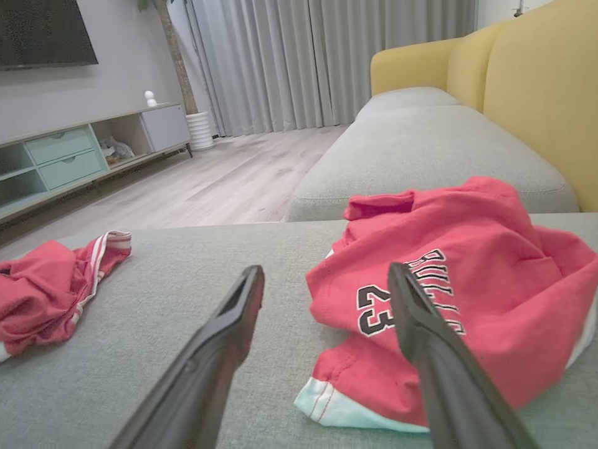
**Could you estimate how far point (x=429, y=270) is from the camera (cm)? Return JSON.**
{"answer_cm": 17.7}

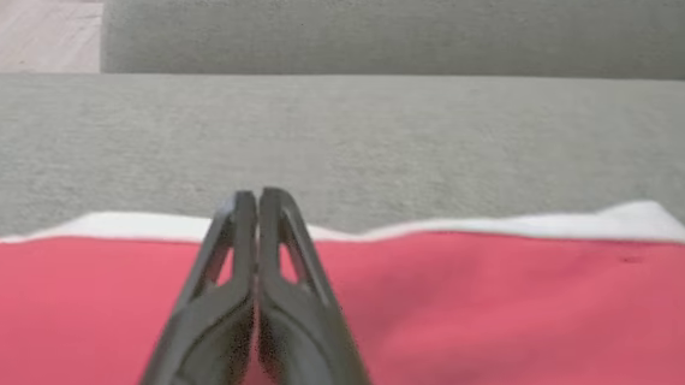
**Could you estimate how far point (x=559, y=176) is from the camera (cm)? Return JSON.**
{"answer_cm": 19.7}

